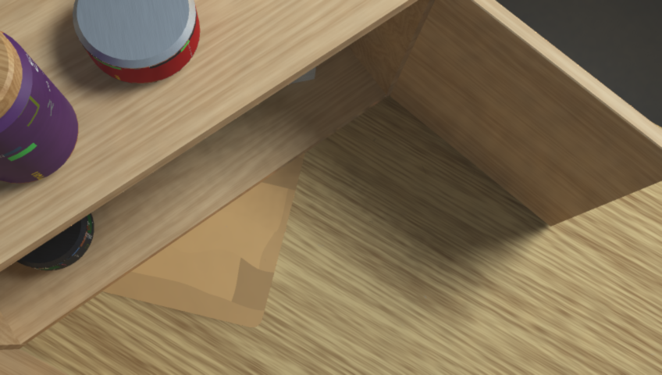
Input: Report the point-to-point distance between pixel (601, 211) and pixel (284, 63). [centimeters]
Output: 45.9
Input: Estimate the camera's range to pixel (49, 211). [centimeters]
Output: 42.0
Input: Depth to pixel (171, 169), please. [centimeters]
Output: 67.5
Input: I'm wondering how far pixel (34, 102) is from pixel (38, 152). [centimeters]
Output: 4.4
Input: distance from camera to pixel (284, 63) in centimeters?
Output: 46.3
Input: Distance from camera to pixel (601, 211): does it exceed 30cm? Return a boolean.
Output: true
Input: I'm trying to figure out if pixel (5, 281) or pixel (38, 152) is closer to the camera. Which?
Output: pixel (38, 152)
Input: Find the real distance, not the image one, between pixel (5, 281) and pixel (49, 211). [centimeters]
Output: 26.7
